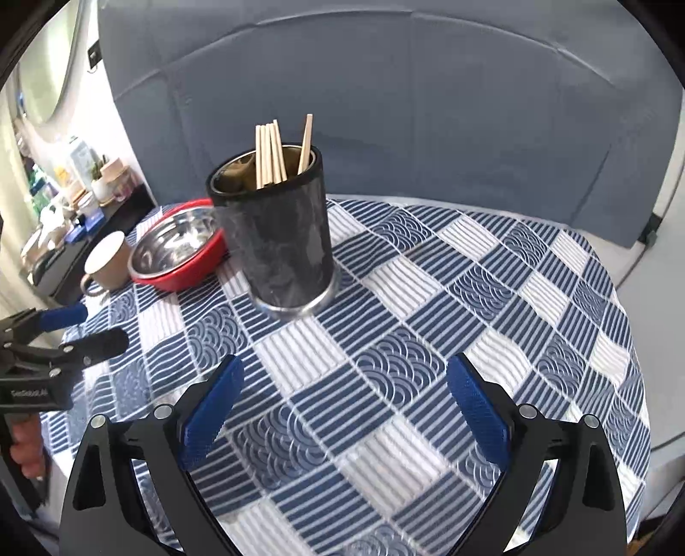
Q1. Give me the range from the camera to the dark holder at <278, 243>. Answer in inches.
A1. The camera is 8.5 inches from the dark holder at <278, 243>.

Q2. Please tell me the depth of the bench at <492, 299> as seen from the camera. Answer in inches.
A2. Its depth is about 11.5 inches.

Q3. In terms of depth, which comes first from the camera: the steel bowl at <173, 246> or the red dish at <192, 273>?
A3. The red dish is in front.

Q4. what is distance of the surface at <349, 496> to the camera
Answer in inches.
A4. I'd say 6.8 inches.

